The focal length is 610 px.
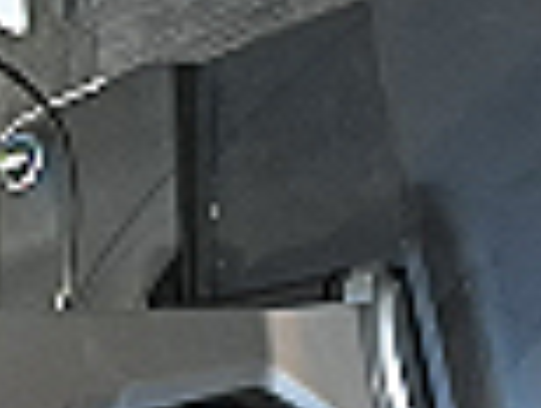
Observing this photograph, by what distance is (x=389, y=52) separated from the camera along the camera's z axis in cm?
46.3

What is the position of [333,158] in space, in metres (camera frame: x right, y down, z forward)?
(0.051, -0.036, 0.493)

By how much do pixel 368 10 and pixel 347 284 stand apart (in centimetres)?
28.3

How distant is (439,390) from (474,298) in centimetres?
6.6

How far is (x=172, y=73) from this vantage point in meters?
0.561

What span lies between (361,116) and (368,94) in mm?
19

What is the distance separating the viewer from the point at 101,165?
56.6 cm

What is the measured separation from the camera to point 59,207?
0.571m

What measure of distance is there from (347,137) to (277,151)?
6.3 cm

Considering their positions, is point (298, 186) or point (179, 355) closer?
point (179, 355)

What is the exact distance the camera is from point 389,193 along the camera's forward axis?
0.459m

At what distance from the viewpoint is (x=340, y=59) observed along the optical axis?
0.526 m

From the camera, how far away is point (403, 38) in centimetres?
46.1

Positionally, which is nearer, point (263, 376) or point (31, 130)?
point (263, 376)

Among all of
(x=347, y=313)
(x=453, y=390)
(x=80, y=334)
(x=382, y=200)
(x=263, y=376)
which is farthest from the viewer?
(x=382, y=200)

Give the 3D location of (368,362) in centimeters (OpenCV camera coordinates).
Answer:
(5.1, 8.2, 31.5)

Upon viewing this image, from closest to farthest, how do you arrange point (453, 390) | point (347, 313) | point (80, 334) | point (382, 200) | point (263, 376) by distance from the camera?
1. point (80, 334)
2. point (263, 376)
3. point (347, 313)
4. point (453, 390)
5. point (382, 200)

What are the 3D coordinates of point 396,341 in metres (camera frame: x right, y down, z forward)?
(0.069, 0.074, 0.329)

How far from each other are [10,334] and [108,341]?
0.034m

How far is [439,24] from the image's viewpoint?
1.477ft

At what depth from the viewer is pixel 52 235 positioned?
0.569 metres

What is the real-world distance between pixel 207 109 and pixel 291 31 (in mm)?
104

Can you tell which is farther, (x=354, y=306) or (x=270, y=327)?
(x=354, y=306)
